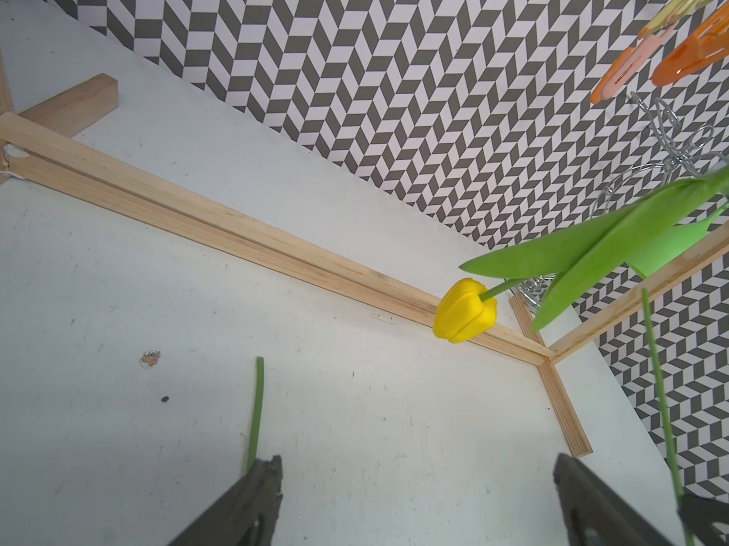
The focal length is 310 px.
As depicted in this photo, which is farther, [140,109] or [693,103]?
[693,103]

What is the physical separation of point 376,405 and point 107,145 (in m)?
0.34

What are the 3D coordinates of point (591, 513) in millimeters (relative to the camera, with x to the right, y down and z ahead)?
(53, 52, 62)

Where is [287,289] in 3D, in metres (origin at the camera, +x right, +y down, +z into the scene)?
(-0.074, 0.018, 0.320)

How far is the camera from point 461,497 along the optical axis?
26.0 cm

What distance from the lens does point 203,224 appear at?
0.948 feet

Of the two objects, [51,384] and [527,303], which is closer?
[51,384]

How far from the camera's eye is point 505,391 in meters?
0.39

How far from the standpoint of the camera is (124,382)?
21.3 centimetres

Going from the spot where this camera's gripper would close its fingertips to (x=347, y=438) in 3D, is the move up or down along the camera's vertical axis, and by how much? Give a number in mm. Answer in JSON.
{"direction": "down", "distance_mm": 73}

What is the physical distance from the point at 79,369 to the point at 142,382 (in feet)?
0.11

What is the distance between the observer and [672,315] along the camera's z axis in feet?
1.85

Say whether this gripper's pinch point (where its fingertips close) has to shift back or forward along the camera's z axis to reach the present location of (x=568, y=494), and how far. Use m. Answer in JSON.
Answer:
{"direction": "back", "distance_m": 0.020}

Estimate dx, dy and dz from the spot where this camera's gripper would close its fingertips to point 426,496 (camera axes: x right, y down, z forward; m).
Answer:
(0.041, 0.123, 0.155)

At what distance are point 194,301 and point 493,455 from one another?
32.4 centimetres

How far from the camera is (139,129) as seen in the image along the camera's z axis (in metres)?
0.36

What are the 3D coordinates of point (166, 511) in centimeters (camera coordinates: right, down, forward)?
(-11.1, 12.7, 18.0)

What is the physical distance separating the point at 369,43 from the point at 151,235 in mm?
358

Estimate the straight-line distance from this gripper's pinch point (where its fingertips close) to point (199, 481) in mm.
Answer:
165

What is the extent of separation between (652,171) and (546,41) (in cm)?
35.5

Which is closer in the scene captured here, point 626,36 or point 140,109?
point 140,109

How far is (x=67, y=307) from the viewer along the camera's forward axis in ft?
0.75

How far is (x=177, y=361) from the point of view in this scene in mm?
233

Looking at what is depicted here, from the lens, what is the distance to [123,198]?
0.27 metres

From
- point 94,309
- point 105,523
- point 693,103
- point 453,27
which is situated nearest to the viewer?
point 105,523

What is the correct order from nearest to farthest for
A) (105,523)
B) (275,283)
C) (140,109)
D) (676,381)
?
(105,523)
(275,283)
(140,109)
(676,381)

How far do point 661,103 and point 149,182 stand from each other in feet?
2.39
